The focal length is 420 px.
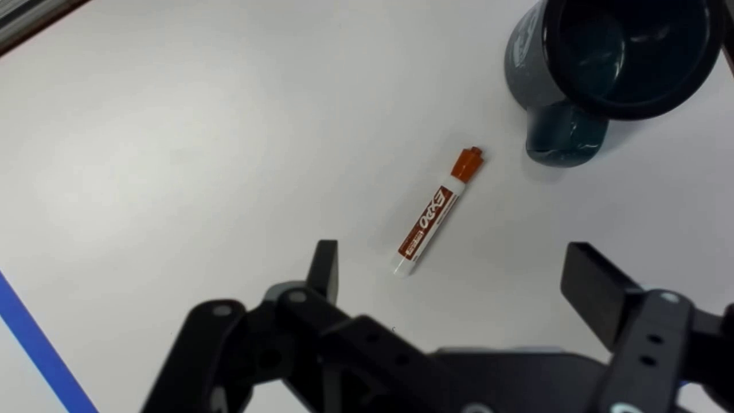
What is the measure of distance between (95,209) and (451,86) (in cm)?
31.5

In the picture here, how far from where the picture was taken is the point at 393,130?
34.4 cm

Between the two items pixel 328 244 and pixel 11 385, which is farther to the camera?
pixel 11 385

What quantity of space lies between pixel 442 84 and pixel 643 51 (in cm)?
14.0

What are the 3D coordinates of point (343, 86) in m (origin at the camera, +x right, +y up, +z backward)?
(-0.020, 0.098, -0.339)

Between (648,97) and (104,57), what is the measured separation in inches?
15.57

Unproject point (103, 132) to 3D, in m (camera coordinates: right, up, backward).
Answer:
(-0.219, 0.062, -0.347)

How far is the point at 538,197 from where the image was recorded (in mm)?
350

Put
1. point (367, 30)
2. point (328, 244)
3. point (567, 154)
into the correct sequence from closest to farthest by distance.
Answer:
point (328, 244) < point (567, 154) < point (367, 30)

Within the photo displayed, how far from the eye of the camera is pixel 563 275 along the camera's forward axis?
0.522ft

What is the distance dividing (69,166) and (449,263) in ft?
1.079

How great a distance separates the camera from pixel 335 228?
357 mm

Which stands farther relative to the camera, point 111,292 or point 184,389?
point 111,292

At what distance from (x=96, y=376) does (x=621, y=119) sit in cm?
46.2

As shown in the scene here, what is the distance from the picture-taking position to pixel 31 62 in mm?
339

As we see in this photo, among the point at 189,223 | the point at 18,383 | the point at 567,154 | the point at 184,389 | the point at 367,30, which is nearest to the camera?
the point at 184,389

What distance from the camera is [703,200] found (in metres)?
0.349

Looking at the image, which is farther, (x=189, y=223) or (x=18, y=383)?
(x=18, y=383)

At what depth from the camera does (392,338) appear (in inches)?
3.59

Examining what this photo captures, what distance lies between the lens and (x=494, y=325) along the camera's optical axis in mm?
367

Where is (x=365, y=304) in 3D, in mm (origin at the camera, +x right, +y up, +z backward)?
(-3, -84, -366)

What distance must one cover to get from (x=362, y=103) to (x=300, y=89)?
5.1cm

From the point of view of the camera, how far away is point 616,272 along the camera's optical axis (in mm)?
131
